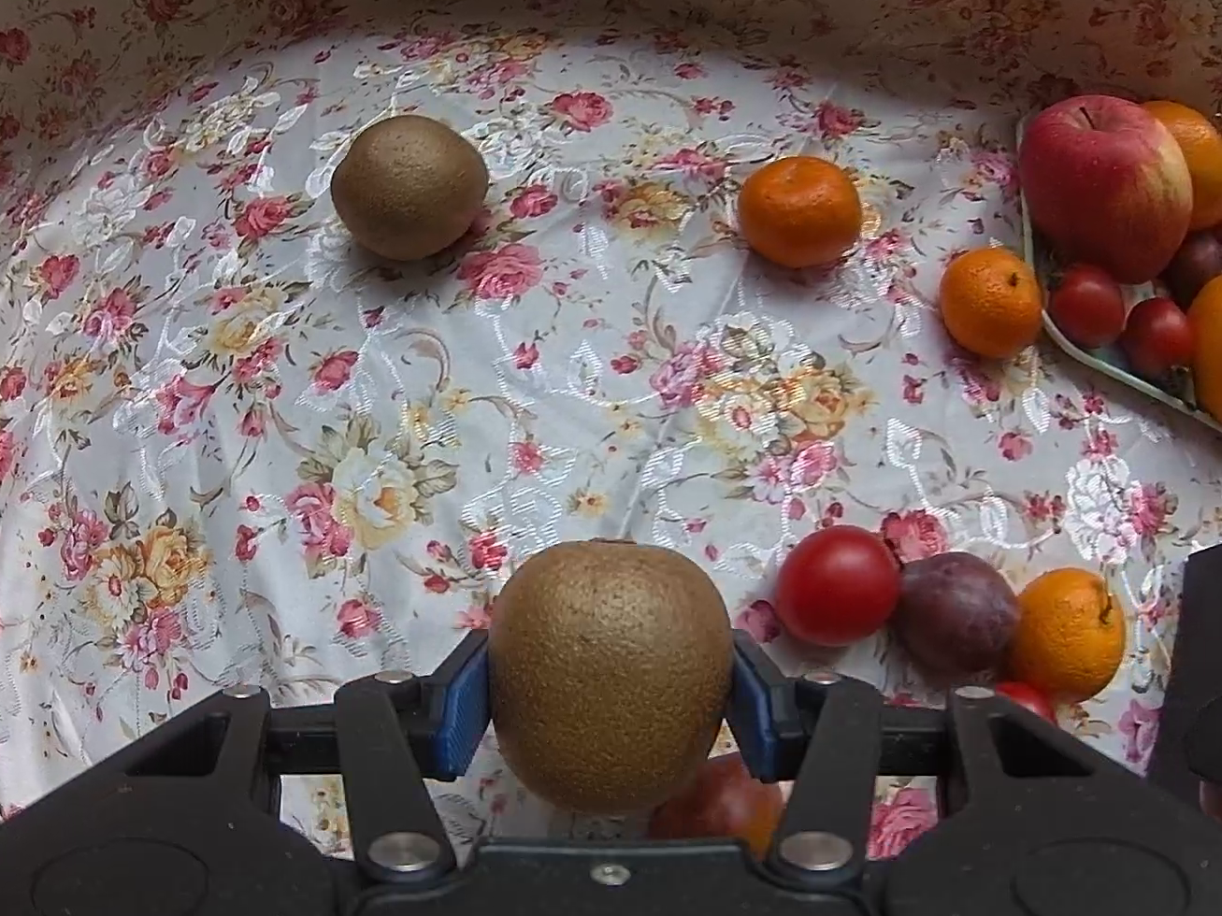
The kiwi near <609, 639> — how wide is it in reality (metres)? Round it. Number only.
0.04
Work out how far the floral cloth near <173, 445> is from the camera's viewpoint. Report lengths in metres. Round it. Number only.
0.21
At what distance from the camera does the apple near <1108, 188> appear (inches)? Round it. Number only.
7
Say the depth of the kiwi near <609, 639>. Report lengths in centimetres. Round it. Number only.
12
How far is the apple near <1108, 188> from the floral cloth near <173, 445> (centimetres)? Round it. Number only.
35
